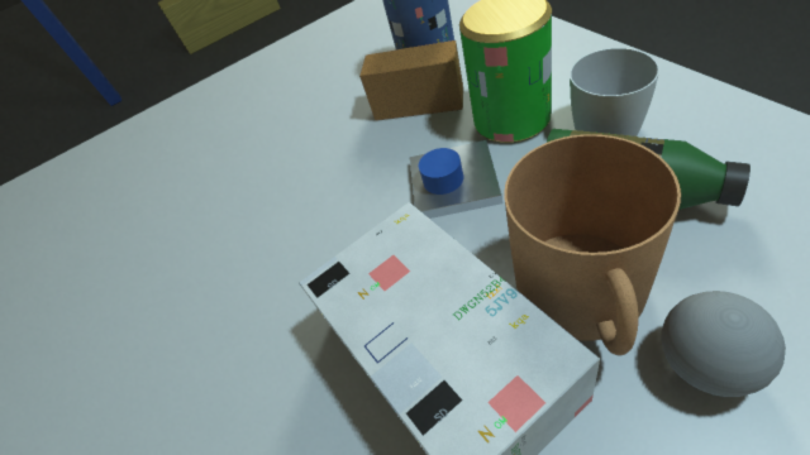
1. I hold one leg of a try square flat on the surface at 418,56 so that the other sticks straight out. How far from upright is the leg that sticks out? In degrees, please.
0°
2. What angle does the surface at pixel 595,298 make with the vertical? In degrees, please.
1°
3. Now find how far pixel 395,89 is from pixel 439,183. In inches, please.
5 inches
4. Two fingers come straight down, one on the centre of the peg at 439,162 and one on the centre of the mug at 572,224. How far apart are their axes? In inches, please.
6 inches
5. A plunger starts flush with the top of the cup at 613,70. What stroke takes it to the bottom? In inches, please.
2 inches
